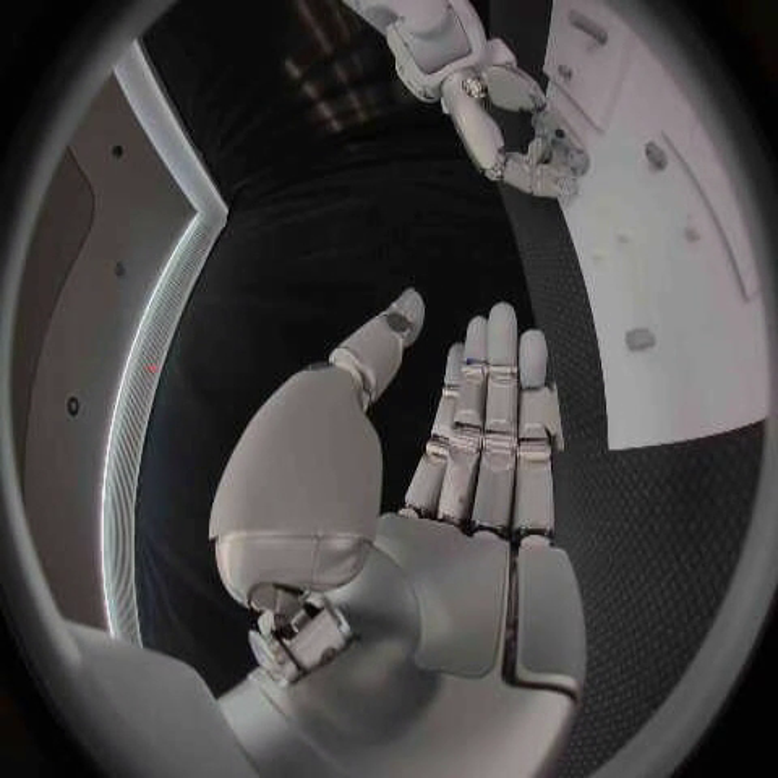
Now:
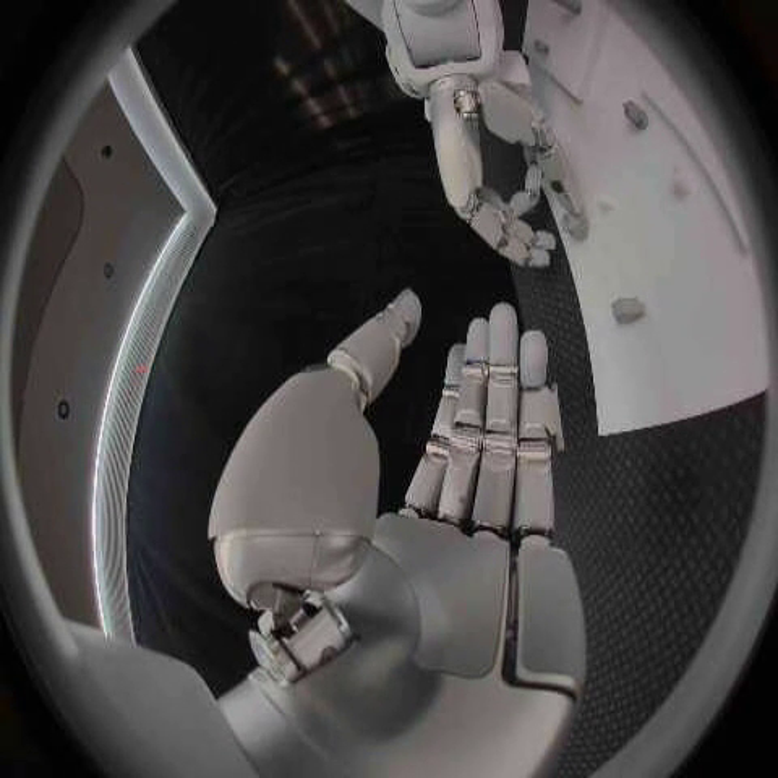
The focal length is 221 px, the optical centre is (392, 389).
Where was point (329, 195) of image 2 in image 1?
[341, 198]
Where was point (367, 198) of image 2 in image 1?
[379, 203]
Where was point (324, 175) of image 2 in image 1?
[336, 179]
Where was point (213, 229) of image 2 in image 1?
[225, 230]
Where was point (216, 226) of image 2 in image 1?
[228, 227]
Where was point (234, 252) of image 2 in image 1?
[245, 253]
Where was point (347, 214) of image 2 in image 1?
[359, 218]
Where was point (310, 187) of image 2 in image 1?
[322, 190]
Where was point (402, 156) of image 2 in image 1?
[414, 161]
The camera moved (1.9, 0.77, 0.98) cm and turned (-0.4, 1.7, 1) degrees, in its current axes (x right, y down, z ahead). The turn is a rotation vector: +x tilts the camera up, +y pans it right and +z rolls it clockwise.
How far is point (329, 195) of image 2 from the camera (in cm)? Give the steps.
Same point in image 1: (341, 198)
Lens distortion: too large to triangulate
Depth: about 115.2 cm
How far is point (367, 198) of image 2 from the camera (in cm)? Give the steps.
Same point in image 1: (379, 203)
Lens distortion: too large to triangulate
Depth: about 107.7 cm
